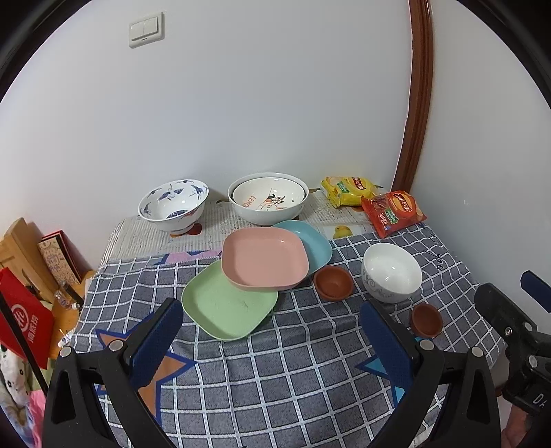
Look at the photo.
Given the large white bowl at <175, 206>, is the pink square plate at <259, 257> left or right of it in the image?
Right
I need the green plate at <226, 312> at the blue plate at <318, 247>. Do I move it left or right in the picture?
Right
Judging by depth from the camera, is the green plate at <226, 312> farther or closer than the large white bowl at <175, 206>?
Closer
